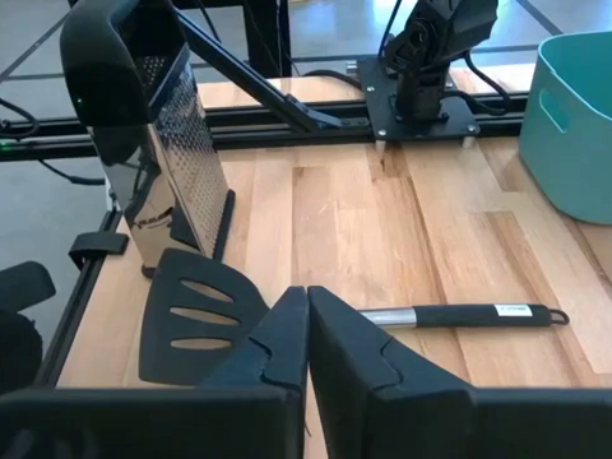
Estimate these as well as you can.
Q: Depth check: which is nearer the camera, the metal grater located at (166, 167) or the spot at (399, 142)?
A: The metal grater located at (166, 167).
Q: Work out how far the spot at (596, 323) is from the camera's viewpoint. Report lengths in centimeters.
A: 36 centimeters.
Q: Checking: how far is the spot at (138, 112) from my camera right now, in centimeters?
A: 27 centimeters.
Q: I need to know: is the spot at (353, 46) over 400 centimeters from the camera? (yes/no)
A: No.
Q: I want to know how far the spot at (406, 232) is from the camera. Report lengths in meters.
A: 0.43 meters.
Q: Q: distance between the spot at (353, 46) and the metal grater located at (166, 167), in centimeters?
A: 263 centimeters.
